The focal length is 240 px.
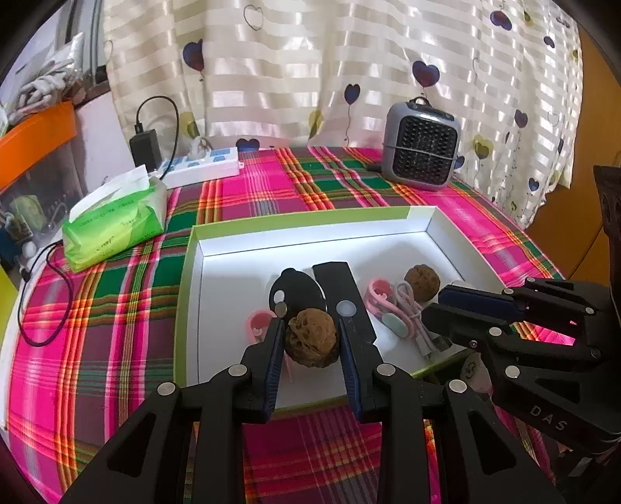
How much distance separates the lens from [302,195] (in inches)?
11.68

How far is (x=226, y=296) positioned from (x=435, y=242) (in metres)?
0.218

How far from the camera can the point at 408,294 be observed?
16.2cm

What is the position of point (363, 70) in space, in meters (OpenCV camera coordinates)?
(0.099, -0.358, 0.330)

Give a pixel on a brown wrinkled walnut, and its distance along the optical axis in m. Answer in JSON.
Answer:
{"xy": [311, 336], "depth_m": 0.103}

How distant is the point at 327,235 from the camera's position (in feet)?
0.721

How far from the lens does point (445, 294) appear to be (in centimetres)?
13.8

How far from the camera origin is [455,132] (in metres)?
0.265

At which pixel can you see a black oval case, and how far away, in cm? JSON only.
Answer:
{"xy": [297, 291], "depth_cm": 15.1}

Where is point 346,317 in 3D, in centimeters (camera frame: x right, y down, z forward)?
(1.8, 2.7, 11.6)

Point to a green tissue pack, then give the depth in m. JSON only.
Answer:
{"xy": [117, 229], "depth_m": 0.188}

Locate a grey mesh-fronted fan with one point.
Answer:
(421, 153)

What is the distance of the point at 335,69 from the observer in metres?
0.317

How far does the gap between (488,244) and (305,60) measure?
1.374 ft

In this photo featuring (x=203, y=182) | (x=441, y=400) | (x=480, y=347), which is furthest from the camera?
(x=203, y=182)

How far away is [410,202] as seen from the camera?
1.000ft

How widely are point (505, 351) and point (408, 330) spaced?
0.080 metres

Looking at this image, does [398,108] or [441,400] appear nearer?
[441,400]

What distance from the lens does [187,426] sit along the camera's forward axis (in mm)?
59

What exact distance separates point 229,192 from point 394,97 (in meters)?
0.398

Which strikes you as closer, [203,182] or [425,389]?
[425,389]
